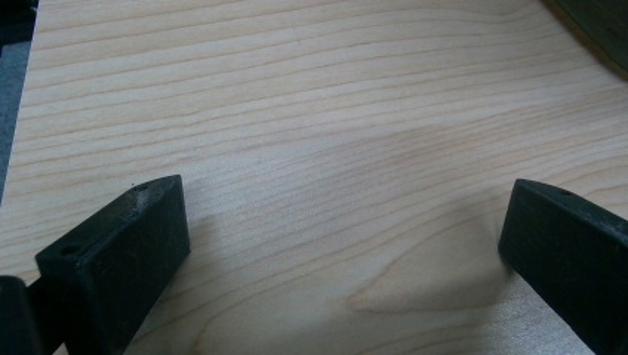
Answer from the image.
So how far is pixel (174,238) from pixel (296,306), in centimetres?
It's about 3.7 centimetres.

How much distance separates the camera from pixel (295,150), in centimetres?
Pixel (295,150) sits about 10.9 centimetres away.

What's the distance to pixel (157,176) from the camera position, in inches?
Close to 4.1 inches.

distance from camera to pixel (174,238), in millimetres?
77 millimetres.

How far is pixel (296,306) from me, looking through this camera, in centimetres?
Its depth is about 8.8 centimetres.

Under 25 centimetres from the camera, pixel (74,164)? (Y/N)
Y

